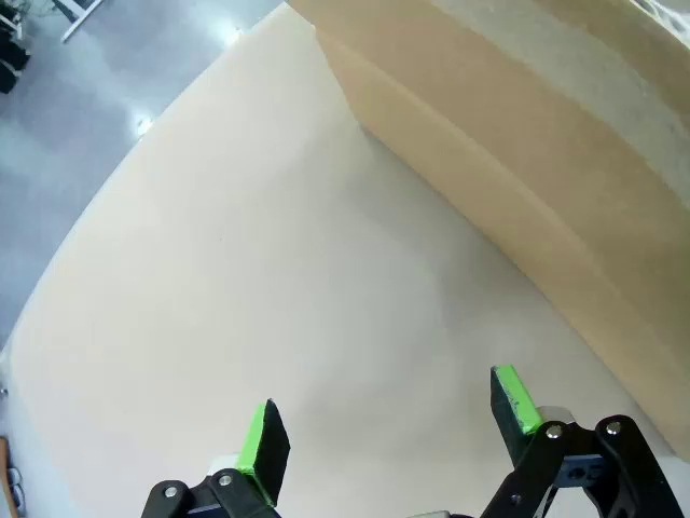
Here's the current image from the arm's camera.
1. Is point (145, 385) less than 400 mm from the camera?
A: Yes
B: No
A
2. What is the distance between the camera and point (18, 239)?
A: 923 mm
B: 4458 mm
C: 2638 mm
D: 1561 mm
D
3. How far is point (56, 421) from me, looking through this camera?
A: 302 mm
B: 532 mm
A
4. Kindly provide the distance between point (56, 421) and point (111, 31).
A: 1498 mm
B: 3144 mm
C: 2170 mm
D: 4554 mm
C
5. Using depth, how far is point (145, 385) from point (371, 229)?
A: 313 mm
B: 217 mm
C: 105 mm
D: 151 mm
B
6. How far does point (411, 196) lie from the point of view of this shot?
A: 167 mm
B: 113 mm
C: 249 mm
C
